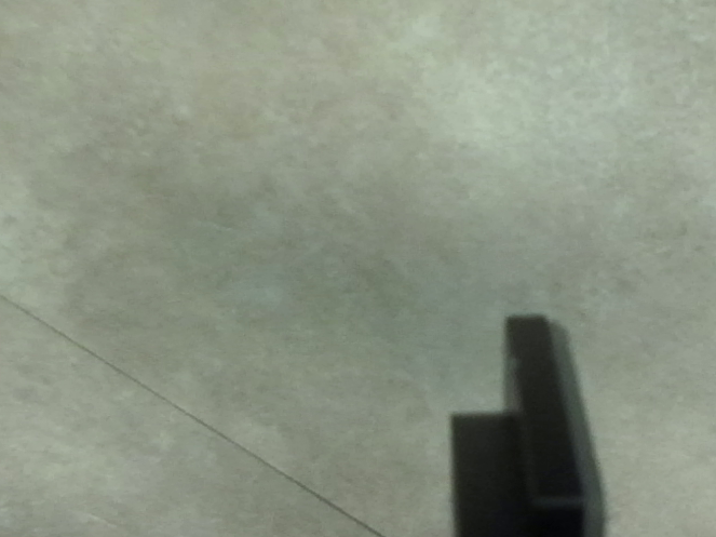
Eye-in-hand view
<question>I want to know how far the point at (152, 108) is from the camera. (in millimetres)</question>
<answer>241 mm.</answer>
<question>Quick one: depth of the point at (402, 220)? (in millimetres)</question>
<answer>250 mm.</answer>
<question>depth of the point at (260, 405)
(in millimetres)</question>
<answer>279 mm.</answer>
<question>Depth estimate for the point at (103, 136), please. (in millimetres)</question>
<answer>244 mm.</answer>
<question>Which is farther from the spot the photo was taken from, the point at (207, 354) or the point at (662, 113)?</question>
<answer>The point at (207, 354).</answer>
